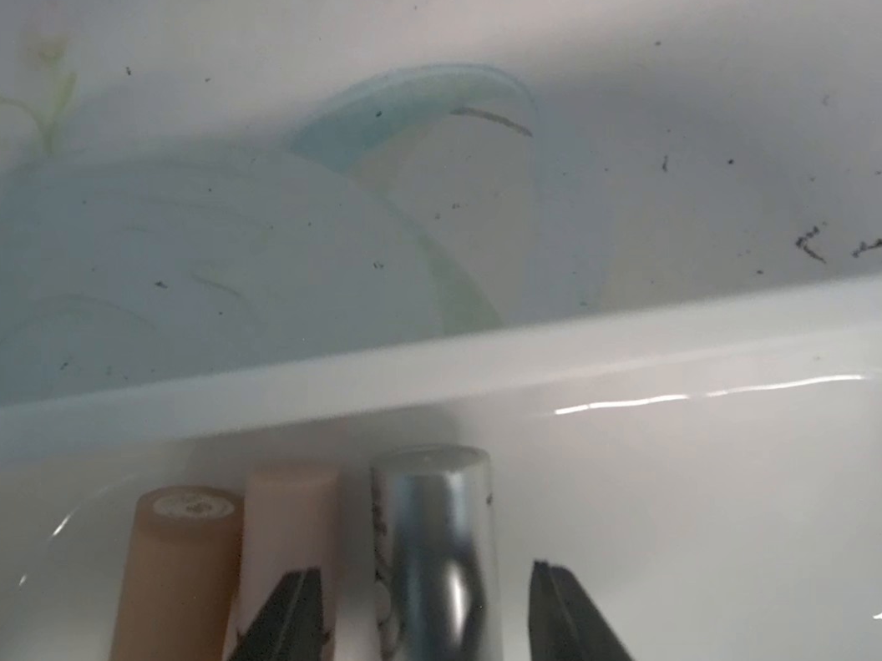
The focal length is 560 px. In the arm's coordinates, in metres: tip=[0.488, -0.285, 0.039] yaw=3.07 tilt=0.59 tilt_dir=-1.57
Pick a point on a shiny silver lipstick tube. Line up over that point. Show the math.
Shiny silver lipstick tube: pixel (433, 557)
Spot straight below the gripper: (424, 577)
Gap right in the picture ≈ 0.002 m
Gap up in the picture ≈ 0.005 m
Picture right, in the arm's axes = (cos(yaw), sin(yaw)) = (cos(3.07), sin(3.07)) = (-0.997, 0.072)
Picture up, in the arm's axes = (-sin(yaw), cos(yaw)) = (-0.072, -0.997)
Move = gap right × picture right + gap up × picture up = 0.002 × (-0.997, 0.072) + 0.005 × (-0.072, -0.997) = (-0.002, -0.005) m
New position = tip + move = (0.488, -0.285) + (-0.002, -0.005) = (0.486, -0.290) m
Distance to move = √((-0.002)² + (-0.005)²) = 0.005 m
Lined up already (within 0.02 m)? 0.005 < 0.02, so yes
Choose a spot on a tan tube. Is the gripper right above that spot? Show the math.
Tan tube: pixel (168, 592)
Spot straight below the gripper: (424, 577)
Gap right in the picture ≈ -0.048 m
Gap up in the picture ≈ -0.005 m
Picture right, in the arm's axes = (cos(yaw), sin(yaw)) = (cos(3.07), sin(3.07)) = (-0.997, 0.072)
Picture up, in the arm's axes = (-sin(yaw), cos(yaw)) = (-0.072, -0.997)
Move = gap right × picture right + gap up × picture up = -0.048 × (-0.997, 0.072) + (-0.005) × (-0.072, -0.997) = (0.048, 0.002) m
New position = tip + move = (0.488, -0.285) + (0.048, 0.002) = (0.536, -0.283) m
Distance to move = √(0.048² + 0.002²) = 0.048 m
Lined up (within 0.02 m)? 0.048 ≥ 0.02, so no
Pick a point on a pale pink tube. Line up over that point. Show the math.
Pale pink tube: pixel (286, 523)
Spot straight below the gripper: (424, 577)
Gap right in the picture ≈ -0.026 m
Gap up in the picture ≈ 0.006 m
Picture right, in the arm's axes = (cos(yaw), sin(yaw)) = (cos(3.07), sin(3.07)) = (-0.997, 0.072)
Picture up, in the arm's axes = (-sin(yaw), cos(yaw)) = (-0.072, -0.997)
Move = gap right × picture right + gap up × picture up = -0.026 × (-0.997, 0.072) + 0.006 × (-0.072, -0.997) = (0.025, -0.008) m
New position = tip + move = (0.488, -0.285) + (0.025, -0.008) = (0.513, -0.293) m
Distance to move = √(0.025² + (-0.008)²) = 0.026 m
Lined up already (within 0.02 m)? 0.026 ≥ 0.02, so no
